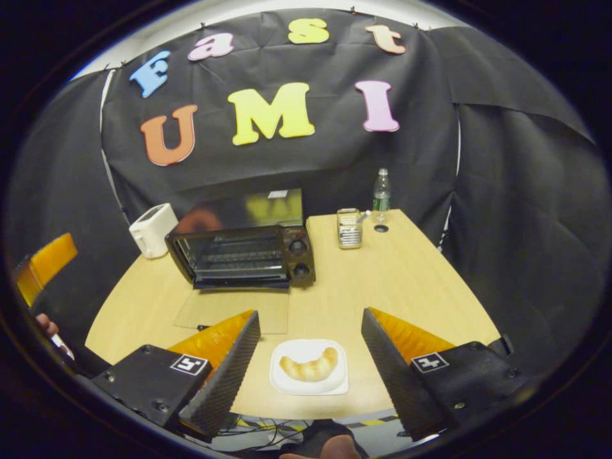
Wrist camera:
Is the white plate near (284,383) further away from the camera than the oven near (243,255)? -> No
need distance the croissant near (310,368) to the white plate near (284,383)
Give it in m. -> 0.057 m
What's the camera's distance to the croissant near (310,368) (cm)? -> 27.9 cm
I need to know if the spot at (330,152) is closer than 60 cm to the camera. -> No
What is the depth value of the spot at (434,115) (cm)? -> 67.6 cm
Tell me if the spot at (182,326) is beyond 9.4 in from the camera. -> Yes
